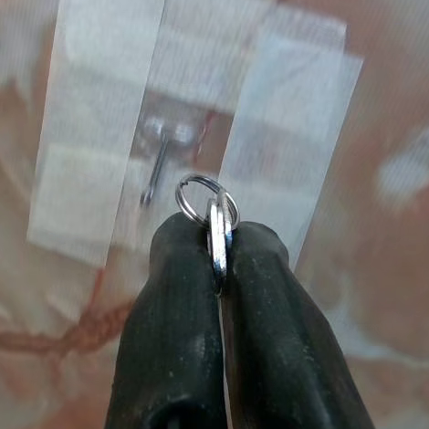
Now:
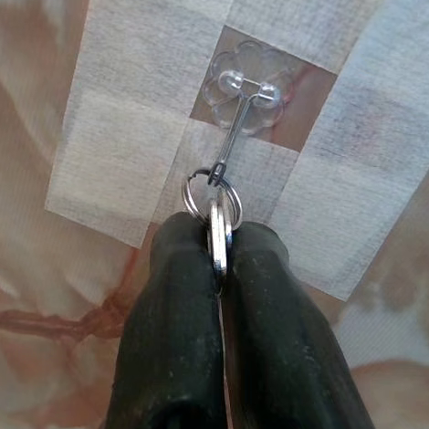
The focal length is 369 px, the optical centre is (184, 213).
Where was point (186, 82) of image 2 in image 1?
[123, 131]
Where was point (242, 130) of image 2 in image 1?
[169, 164]
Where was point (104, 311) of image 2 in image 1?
[81, 327]
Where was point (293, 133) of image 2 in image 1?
[210, 163]
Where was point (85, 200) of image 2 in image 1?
[57, 230]
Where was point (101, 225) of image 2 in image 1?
[72, 250]
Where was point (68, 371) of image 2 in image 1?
[56, 387]
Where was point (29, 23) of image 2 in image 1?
[7, 99]
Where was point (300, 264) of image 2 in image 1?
hidden
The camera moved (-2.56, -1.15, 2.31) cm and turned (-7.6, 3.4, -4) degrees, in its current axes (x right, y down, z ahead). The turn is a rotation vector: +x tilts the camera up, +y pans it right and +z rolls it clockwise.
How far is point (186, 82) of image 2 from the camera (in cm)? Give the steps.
In image 1: (123, 131)
Lens distortion: small
Corrected for the turn = (123, 131) rotated by (7.6, -3.4, 4) degrees = (105, 71)
Shift in x = 105 - 186 = -81 px
Pixels from centre = 105 - 184 = -79 px
Depth = (focal length * move right - pixels from centre * move ahead) / shift = (369 * (-2.56) - (-79) * 2.31) / (-81) = (-944.64 - (-182.49)) / (-81) = -762.15 / (-81) = 9.4 cm
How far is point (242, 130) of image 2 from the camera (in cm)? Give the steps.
In image 1: (169, 164)
Lens distortion: small
Corrected for the turn = (169, 164) rotated by (7.6, -3.4, 4) degrees = (152, 111)
Shift in x = 152 - 242 = -90 px
Pixels from centre = 152 - 184 = -32 px
Depth = (focal length * move right - pixels from centre * move ahead) / shift = (369 * (-2.56) - (-32) * 2.31) / (-90) = (-944.64 - (-73.92)) / (-90) = -870.72 / (-90) = 9.7 cm
